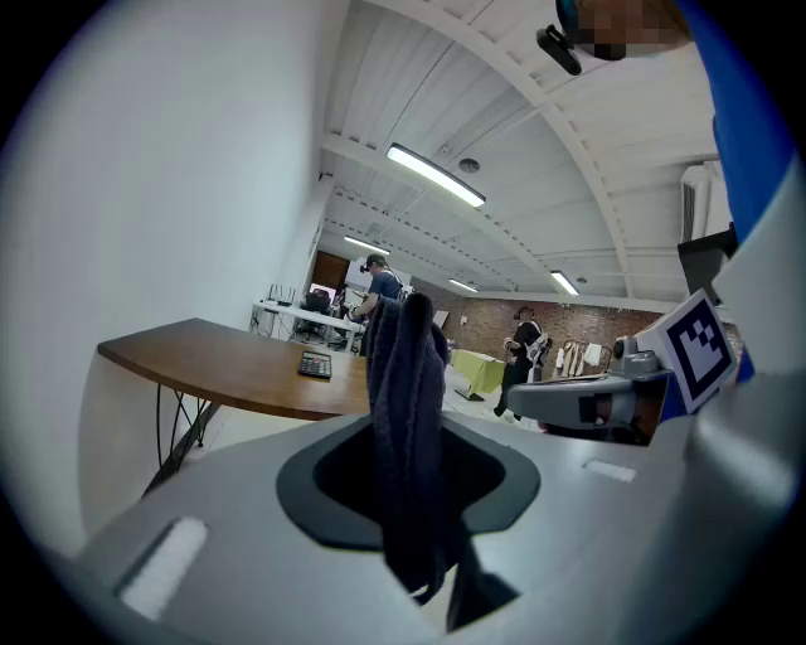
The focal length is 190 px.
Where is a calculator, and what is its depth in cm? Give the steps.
Location: (315, 364)
Edge pixels: (299, 362), (332, 367)
Size in pixels = √((332 − 299)² + (367 − 362)²) = 33 px
True size ≈ 11.5 cm
Depth = focal length × true size ÷ size in pixels = 190 × 11.5 ÷ 33 = 66.2 cm
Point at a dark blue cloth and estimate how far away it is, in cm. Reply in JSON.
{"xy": [407, 405], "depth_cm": 8.4}
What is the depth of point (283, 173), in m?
1.113
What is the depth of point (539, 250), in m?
2.765
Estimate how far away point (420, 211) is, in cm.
282.5
